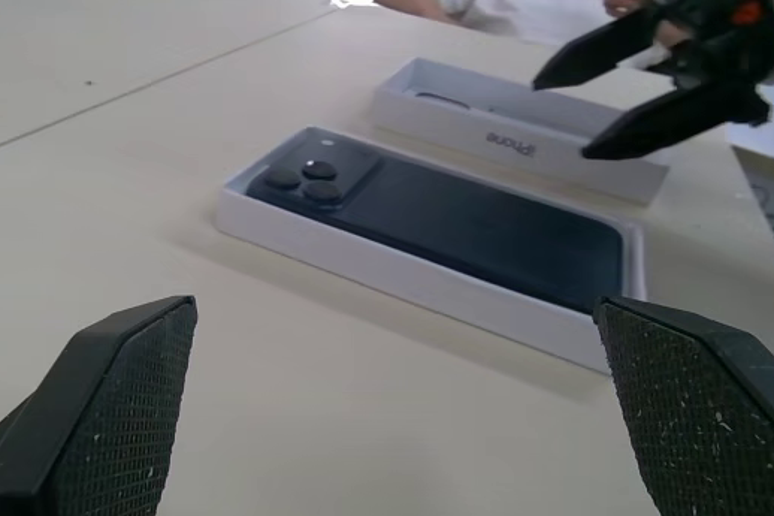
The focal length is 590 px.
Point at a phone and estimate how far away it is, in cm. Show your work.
Location: (307, 186)
Edges: (272, 162), (624, 277)
Apparent size = √((624 - 272)² + (277 - 162)²) = 370 px
Real size ≈ 15.3 cm
Depth = focal length · real size / apparent size = 590 · 15.3 / 370 = 24.4 cm
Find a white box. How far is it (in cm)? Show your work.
Location: (502, 121)
Edges: (381, 85), (668, 168)
Apparent size = √((668 - 381)² + (168 - 85)²) = 299 px
Real size ≈ 18.1 cm
Depth = focal length · real size / apparent size = 590 · 18.1 / 299 = 35.7 cm
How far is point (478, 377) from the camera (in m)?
0.20
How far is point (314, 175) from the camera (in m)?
0.25
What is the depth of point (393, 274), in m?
0.22
